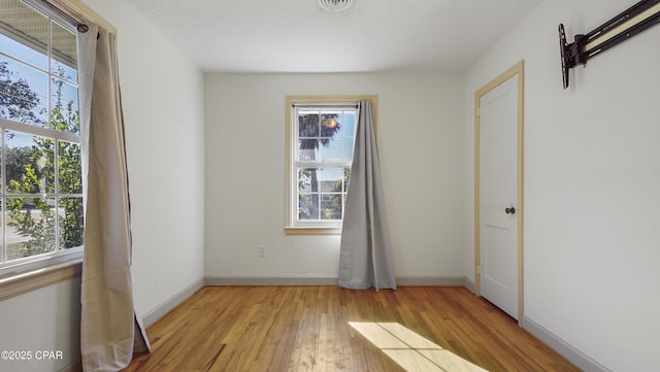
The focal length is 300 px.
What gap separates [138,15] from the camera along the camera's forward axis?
229cm

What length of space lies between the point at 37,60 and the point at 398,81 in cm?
308

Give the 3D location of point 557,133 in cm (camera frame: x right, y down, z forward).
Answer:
(154, -36, 202)

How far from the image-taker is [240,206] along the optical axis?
3.49 m

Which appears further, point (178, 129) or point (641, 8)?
point (178, 129)

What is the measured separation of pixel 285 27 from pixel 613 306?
9.44 ft

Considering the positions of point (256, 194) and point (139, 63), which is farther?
point (256, 194)

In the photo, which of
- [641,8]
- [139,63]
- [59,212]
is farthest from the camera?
[139,63]

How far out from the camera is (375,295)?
3131 millimetres

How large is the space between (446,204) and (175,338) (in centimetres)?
294

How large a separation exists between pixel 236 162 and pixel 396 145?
188 centimetres

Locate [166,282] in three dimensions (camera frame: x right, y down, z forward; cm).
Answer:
(-145, 86, 265)

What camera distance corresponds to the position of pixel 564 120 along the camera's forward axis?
195cm

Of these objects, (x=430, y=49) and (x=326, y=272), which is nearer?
(x=430, y=49)

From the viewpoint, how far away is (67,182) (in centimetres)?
178

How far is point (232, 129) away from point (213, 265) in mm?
1604

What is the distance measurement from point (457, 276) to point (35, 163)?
375cm

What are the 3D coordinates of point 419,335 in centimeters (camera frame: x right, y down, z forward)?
(67, 112, 224)

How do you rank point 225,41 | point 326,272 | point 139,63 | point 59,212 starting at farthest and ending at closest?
point 326,272, point 225,41, point 139,63, point 59,212

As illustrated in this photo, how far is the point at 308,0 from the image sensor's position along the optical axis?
215 cm

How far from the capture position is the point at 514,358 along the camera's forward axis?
76.2 inches

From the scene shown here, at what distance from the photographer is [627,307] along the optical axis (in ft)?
5.01

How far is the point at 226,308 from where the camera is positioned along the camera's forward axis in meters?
2.77
